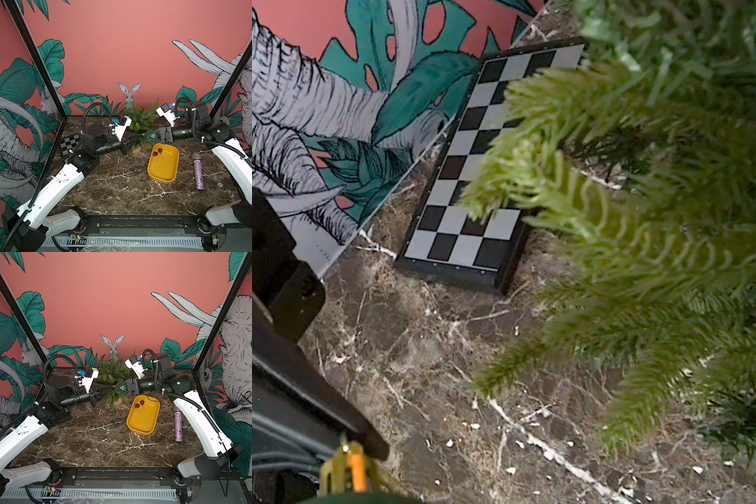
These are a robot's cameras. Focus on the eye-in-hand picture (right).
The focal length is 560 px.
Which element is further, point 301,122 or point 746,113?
point 301,122

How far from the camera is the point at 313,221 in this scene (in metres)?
0.768

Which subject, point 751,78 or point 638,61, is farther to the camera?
point 751,78

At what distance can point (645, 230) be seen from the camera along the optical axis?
0.472ft

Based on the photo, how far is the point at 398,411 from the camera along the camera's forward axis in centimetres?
58.5

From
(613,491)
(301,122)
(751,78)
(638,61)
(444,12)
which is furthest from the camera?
(444,12)

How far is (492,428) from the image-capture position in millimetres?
531

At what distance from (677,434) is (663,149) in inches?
13.32

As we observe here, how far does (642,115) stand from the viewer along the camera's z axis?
0.527 feet

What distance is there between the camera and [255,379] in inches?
4.52

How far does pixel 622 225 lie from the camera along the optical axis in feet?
0.460

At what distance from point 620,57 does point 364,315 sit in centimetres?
57.7

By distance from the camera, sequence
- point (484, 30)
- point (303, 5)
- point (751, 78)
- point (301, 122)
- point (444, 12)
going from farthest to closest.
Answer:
point (484, 30), point (444, 12), point (301, 122), point (303, 5), point (751, 78)

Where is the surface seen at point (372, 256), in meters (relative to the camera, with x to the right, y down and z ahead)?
(-0.174, 0.006, 0.715)

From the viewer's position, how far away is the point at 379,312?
0.663 metres

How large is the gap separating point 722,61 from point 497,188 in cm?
5.9

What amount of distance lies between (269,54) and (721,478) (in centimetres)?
58.7

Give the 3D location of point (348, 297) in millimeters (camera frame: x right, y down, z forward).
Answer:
(-202, 56, 699)

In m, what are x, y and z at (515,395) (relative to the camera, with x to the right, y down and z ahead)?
(0.006, 0.126, 0.536)

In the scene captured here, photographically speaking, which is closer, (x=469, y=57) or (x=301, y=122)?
(x=301, y=122)

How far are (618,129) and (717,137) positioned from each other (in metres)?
0.025

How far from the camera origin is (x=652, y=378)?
0.257 metres

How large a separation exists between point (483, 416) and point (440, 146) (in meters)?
0.356
